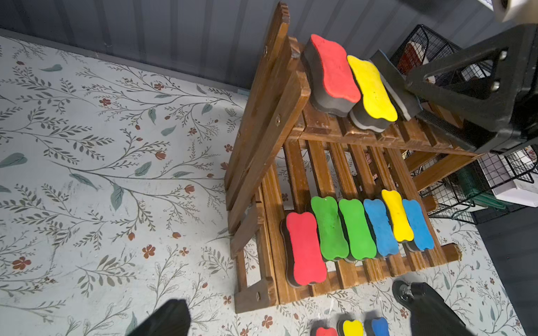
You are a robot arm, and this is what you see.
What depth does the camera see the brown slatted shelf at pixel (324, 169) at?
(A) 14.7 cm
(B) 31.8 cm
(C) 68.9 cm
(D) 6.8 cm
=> (B) 31.8 cm
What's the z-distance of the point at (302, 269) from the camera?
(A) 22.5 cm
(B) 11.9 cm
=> (A) 22.5 cm
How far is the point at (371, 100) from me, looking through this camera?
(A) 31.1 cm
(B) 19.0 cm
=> (B) 19.0 cm
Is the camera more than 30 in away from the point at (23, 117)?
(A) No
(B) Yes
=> (A) No
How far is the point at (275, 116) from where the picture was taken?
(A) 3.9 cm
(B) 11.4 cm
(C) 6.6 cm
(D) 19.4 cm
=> (D) 19.4 cm
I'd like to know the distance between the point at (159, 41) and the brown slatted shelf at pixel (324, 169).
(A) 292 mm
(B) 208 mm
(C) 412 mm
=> (C) 412 mm
